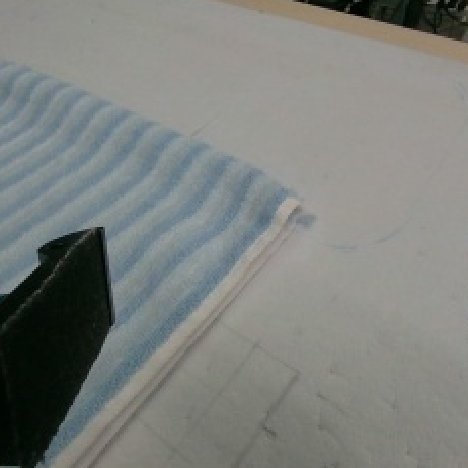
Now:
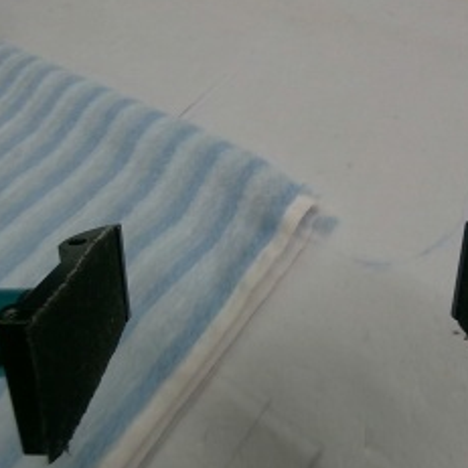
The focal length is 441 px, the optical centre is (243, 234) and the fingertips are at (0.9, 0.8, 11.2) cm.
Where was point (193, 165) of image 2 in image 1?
[205, 173]
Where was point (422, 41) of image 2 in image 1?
[387, 85]
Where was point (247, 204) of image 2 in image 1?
[249, 203]
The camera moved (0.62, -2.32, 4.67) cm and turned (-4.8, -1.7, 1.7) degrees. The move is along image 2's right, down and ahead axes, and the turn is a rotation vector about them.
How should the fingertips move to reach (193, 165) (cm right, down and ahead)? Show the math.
In image 1: (205, 173)
Lens distortion: small
Without the rotation = (205, 173) rotated by (4.8, 1.7, -1.7) degrees = (215, 136)
Shift in y = 136 - 165 = -29 px
Pixels from centre = 136 - 234 = -98 px
Depth = (focal length · move down - pixels from centre · move ahead) / shift = (441 · (-2.32) - (-98) · 4.67) / (-29) = (-1023.12 - (-457.66)) / (-29) = -565.46 / (-29) = 19.5 cm
Right of the camera = (x - centre x) · depth / focal length = (193 - 243) · 19.5 / 441 = -2.2 cm
Down from the camera = (y - centre y) · depth / focal length = (165 - 234) · 19.5 / 441 = -3.1 cm
Offset = (right, down, depth) - fingertips = (-2.2, -3.1, 19.5) - (0.9, 0.8, 11.2) = (-3.1, -3.9, 8.3) cm
Between the fingers? no
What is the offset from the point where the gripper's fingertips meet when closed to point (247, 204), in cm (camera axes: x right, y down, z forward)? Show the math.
In image 1: (249, 203)
Lens distortion: small
Without the rotation = (249, 203) rotated by (4.8, 1.7, -1.7) degrees = (261, 165)
Shift in y = 165 - 204 = -39 px
Pixels from centre = 165 - 234 = -69 px
Depth = (focal length · move down - pixels from centre · move ahead) / shift = (441 · (-2.32) - (-69) · 4.67) / (-39) = (-1023.12 - (-322.23)) / (-39) = -700.89 / (-39) = 18.0 cm
Right of the camera = (x - centre x) · depth / focal length = (247 - 243) · 18.0 / 441 = 0.2 cm
Down from the camera = (y - centre y) · depth / focal length = (204 - 234) · 18.0 / 441 = -1.2 cm
Offset = (right, down, depth) - fingertips = (0.2, -1.2, 18.0) - (0.9, 0.8, 11.2) = (-0.7, -2.0, 6.8) cm
Between the fingers? no
